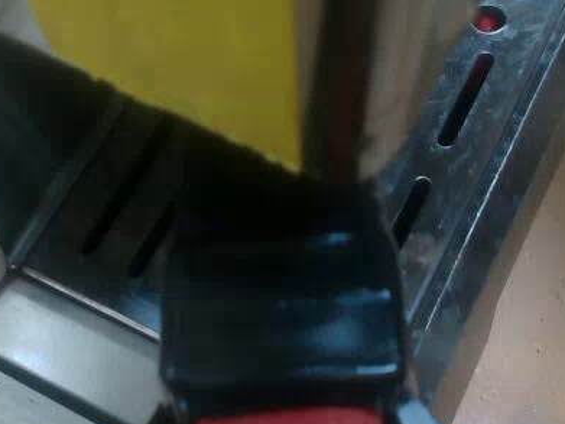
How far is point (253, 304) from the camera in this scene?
9.3 cm

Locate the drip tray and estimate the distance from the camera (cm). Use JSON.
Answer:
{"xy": [525, 100], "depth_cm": 27.8}

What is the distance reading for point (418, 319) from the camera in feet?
0.814

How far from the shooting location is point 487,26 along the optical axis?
289mm

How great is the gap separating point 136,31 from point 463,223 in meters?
0.209

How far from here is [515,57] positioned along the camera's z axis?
283 millimetres

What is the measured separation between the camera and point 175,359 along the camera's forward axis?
91 millimetres

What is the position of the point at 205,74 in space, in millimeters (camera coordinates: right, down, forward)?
(-5, -10, 62)

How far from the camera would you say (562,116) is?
0.283m

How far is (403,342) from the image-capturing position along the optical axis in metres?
0.093

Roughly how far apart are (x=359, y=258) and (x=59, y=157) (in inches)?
7.20

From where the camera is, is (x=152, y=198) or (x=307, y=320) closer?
(x=307, y=320)

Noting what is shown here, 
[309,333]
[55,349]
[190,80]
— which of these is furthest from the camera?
[55,349]

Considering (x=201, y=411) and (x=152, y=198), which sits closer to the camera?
(x=201, y=411)

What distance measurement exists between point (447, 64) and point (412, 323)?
0.285ft

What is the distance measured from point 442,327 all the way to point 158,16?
20.2cm

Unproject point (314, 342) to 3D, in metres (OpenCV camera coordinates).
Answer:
(0.003, 0.014, 0.090)

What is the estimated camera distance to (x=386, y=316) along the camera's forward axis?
9.3cm
